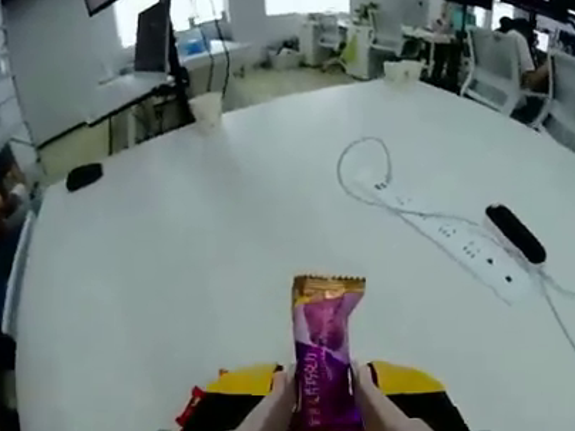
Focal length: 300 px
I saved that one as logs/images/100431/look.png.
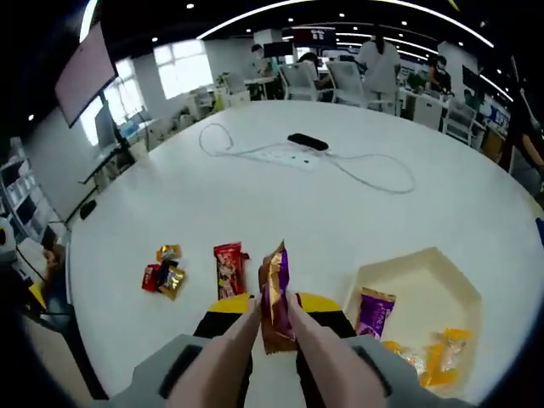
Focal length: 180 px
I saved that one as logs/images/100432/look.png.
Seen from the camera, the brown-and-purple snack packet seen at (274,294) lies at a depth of 11.3 centimetres.
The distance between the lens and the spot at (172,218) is 30.1 centimetres.
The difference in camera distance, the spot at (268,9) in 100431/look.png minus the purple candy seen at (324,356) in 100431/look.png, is 390.6 centimetres.
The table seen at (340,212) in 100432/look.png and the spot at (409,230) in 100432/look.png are 11.4 centimetres apart.
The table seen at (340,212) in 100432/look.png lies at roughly 25.7 centimetres from the camera.
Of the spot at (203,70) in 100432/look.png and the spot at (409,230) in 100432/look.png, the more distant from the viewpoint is the spot at (203,70) in 100432/look.png.
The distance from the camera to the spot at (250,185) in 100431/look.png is 47.5 centimetres.
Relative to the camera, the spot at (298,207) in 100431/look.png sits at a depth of 42.0 centimetres.
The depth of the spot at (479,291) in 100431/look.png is 27.7 centimetres.
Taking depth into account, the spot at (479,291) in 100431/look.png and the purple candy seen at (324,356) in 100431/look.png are 25.2 centimetres apart.
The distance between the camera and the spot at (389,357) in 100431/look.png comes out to 23.9 centimetres.
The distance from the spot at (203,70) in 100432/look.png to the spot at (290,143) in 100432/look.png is 554.6 centimetres.
